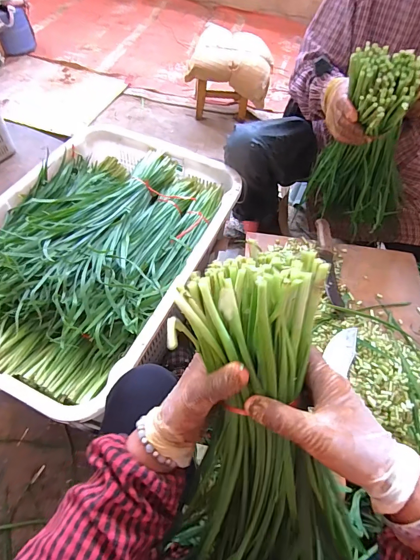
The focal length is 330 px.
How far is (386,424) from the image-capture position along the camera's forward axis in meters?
0.58

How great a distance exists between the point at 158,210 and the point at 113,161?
0.27m

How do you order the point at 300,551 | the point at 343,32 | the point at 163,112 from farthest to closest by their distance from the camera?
the point at 163,112 → the point at 343,32 → the point at 300,551

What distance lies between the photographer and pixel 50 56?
6.058ft

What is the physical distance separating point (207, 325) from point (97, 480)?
0.18 metres

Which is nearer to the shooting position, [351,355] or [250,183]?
[351,355]

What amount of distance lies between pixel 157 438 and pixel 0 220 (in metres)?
0.67

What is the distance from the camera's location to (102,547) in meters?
0.28

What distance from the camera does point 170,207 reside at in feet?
2.71

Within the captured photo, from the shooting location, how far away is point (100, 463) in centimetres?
30.9

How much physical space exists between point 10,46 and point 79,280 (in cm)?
188.2

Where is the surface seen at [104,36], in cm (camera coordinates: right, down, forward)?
(-61.9, -142.7, 193.5)

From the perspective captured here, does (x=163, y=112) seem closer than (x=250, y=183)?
No

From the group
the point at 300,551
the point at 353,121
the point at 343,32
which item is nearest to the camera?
the point at 300,551

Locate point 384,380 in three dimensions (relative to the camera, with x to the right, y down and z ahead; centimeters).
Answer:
(31.7, 18.4, 59.9)

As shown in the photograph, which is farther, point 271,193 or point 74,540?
point 271,193

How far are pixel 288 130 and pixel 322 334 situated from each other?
523 mm

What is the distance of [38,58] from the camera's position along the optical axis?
1.82m

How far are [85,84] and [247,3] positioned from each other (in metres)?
1.24

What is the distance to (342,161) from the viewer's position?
28.84 inches

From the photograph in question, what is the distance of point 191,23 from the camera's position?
2.09 meters

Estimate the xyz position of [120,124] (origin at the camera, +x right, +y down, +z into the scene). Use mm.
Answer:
(-402, -702, 1490)

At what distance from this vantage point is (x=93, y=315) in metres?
0.61
